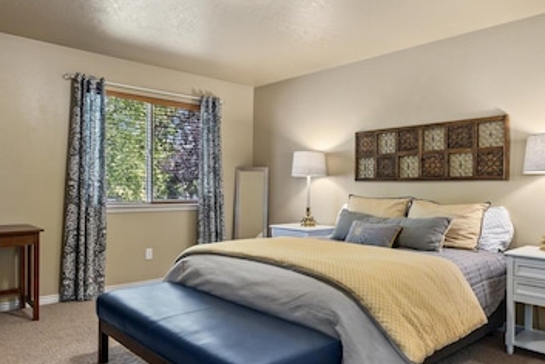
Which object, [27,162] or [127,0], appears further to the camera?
[27,162]

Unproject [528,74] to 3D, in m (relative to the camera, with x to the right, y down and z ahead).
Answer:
(1.97, -0.82, 3.42)

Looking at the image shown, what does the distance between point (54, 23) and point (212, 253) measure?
2.33 meters

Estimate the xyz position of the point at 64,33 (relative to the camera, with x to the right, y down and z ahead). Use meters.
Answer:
(-1.82, -1.30, 3.78)

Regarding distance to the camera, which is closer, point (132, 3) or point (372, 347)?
point (372, 347)

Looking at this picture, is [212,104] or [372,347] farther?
[212,104]

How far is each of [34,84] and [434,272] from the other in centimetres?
376

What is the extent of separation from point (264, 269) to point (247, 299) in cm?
22

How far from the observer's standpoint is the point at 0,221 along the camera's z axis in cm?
380

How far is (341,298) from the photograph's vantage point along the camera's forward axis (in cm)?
210

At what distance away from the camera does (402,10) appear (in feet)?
10.7

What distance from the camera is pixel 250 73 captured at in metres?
5.10

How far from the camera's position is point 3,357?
2783mm

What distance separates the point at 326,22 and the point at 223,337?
2623 mm

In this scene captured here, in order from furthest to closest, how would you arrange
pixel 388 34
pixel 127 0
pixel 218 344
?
1. pixel 388 34
2. pixel 127 0
3. pixel 218 344

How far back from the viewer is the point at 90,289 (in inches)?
166

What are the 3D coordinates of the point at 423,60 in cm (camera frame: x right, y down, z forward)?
(139, -111, 407)

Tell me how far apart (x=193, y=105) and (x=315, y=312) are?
11.8ft

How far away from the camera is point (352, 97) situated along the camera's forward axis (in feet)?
15.3

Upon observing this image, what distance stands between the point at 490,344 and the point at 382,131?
212cm

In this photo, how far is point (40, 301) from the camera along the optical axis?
158 inches

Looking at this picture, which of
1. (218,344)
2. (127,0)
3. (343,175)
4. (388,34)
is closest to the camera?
(218,344)

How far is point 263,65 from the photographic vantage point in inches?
188
